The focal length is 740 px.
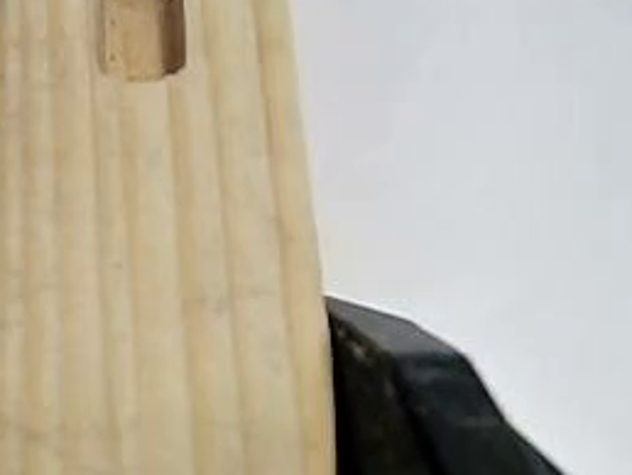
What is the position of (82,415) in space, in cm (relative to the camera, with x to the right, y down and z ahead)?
(-2.3, 1.8, 7.1)

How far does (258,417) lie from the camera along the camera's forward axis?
7.3 centimetres

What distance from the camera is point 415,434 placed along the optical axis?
0.225ft

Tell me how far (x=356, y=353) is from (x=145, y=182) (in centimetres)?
3.0

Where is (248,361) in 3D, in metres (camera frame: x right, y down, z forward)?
(-0.007, 0.013, 0.075)

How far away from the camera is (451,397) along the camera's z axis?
7.2 centimetres

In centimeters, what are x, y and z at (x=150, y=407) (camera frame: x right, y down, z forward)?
(-1.6, 1.7, 7.2)

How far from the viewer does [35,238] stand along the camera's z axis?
79mm

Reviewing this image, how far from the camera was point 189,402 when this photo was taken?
73 mm

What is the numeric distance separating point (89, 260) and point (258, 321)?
19 mm

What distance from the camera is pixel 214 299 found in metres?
0.08

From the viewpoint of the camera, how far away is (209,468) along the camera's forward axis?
2.78 inches

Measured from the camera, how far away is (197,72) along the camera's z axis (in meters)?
0.09

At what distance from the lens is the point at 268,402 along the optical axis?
0.07 meters
